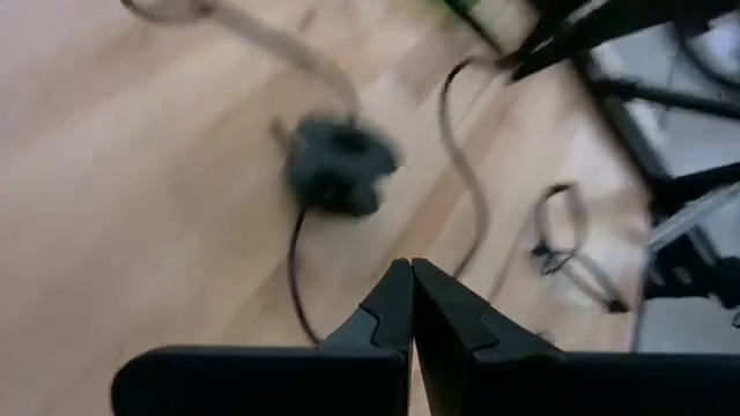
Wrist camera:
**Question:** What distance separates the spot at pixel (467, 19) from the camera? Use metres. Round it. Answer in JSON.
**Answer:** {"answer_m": 0.45}

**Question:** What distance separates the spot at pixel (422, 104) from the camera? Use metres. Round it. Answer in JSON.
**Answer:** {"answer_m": 0.36}

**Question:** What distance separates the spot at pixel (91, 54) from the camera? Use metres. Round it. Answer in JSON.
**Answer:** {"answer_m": 0.21}

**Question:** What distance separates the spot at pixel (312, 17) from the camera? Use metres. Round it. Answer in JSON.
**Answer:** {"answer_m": 0.31}

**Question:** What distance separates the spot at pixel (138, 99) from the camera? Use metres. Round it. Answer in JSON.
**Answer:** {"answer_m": 0.22}

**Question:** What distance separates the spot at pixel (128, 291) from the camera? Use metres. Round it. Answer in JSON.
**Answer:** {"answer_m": 0.20}

